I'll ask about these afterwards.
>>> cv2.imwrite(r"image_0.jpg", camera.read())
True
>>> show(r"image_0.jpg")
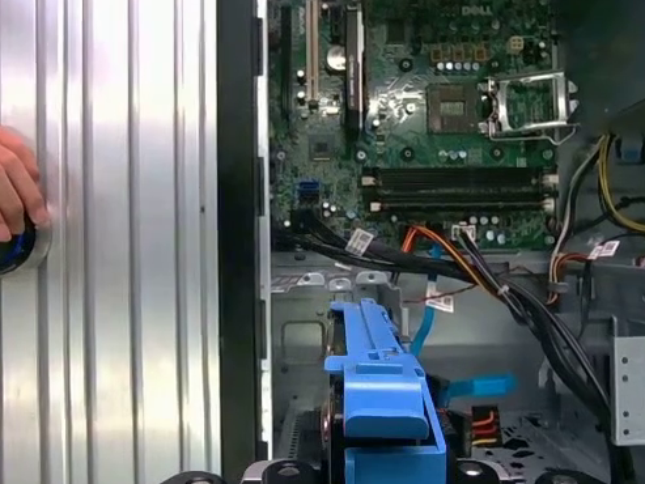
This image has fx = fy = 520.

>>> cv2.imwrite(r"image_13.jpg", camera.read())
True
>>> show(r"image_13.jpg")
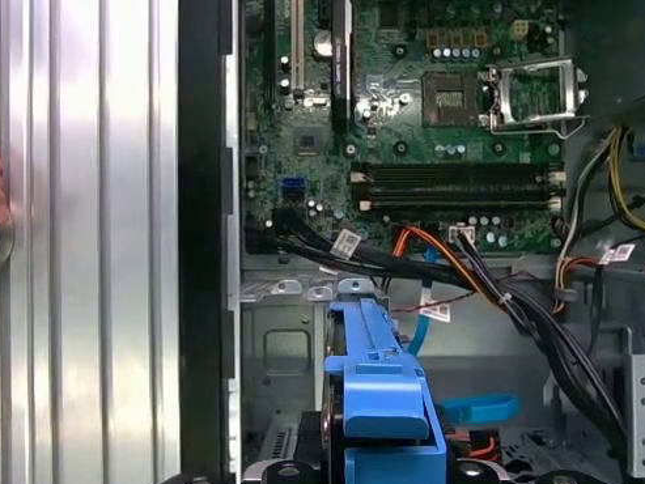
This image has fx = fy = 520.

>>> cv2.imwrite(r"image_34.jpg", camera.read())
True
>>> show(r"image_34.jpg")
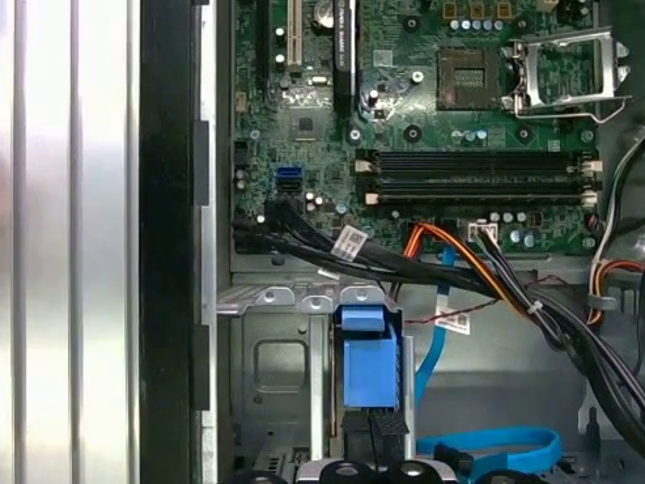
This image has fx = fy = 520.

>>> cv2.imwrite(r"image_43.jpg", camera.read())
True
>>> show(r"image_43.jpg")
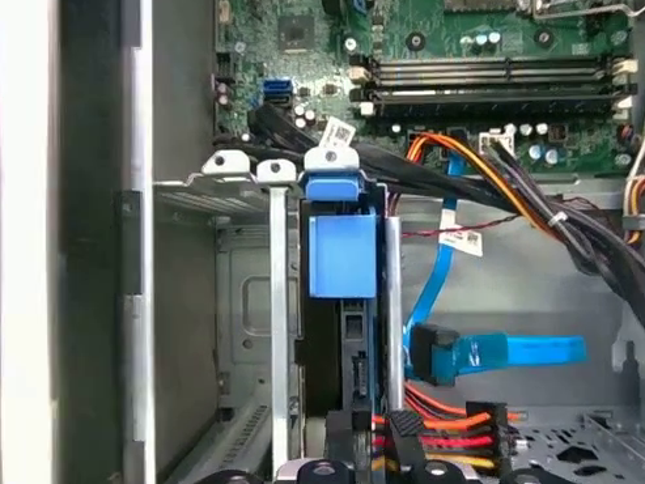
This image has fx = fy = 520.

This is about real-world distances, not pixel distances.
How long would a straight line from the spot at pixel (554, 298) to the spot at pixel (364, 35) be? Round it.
20cm
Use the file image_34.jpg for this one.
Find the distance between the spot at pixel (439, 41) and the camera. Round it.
35cm
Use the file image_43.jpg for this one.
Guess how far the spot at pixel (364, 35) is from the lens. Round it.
31cm
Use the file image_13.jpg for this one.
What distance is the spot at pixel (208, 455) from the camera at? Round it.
24cm
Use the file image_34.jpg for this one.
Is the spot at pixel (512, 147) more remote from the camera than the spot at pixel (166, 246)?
Yes
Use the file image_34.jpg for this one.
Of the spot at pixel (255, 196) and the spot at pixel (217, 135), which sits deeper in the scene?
The spot at pixel (255, 196)
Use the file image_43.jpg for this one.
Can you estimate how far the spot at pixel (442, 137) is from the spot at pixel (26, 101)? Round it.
27cm
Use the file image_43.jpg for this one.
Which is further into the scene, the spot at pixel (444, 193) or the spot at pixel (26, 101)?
The spot at pixel (26, 101)
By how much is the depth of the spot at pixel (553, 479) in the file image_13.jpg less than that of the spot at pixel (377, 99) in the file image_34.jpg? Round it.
23cm
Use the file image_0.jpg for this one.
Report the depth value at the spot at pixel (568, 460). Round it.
35cm
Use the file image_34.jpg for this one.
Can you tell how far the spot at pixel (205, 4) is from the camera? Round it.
20cm
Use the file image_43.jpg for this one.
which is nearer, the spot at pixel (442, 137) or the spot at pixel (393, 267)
The spot at pixel (393, 267)
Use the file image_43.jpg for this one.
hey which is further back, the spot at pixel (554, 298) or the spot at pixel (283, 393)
The spot at pixel (554, 298)
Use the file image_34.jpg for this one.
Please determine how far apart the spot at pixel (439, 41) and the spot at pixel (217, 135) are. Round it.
21cm
